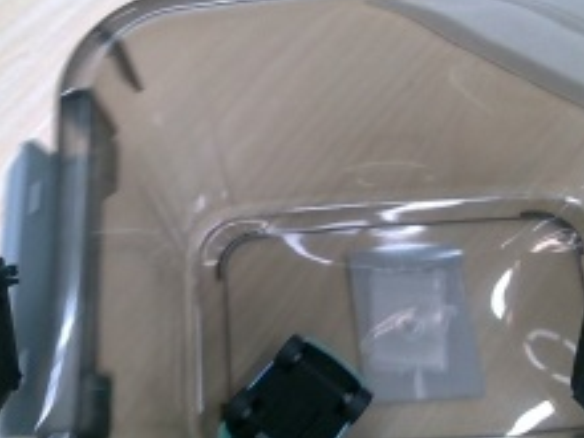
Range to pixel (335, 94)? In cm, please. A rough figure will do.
Depth: 21 cm.
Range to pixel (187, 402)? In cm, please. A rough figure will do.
Depth: 25 cm.
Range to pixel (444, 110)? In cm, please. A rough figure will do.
Depth: 23 cm.
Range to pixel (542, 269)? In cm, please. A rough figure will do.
Depth: 28 cm.
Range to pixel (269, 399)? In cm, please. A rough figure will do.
Depth: 22 cm.
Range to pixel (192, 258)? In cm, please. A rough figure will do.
Depth: 28 cm.
